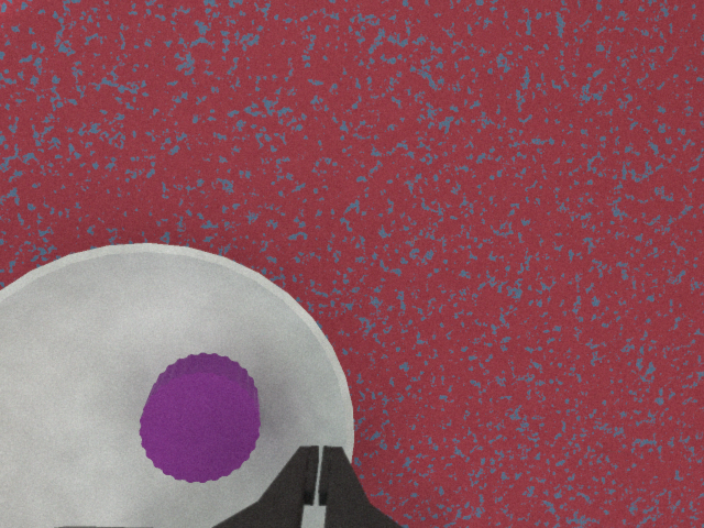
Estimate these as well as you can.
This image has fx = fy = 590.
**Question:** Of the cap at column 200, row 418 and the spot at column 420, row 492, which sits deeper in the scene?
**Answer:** The spot at column 420, row 492.

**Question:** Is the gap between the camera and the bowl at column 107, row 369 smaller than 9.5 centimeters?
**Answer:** No.

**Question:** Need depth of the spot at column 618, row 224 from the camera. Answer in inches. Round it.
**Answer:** 11 inches.

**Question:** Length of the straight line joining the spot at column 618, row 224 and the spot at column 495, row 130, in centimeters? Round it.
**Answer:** 7 centimeters.

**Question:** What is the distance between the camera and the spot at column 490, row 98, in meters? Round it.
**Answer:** 0.25 meters.

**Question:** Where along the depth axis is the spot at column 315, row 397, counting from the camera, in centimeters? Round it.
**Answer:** 24 centimeters.

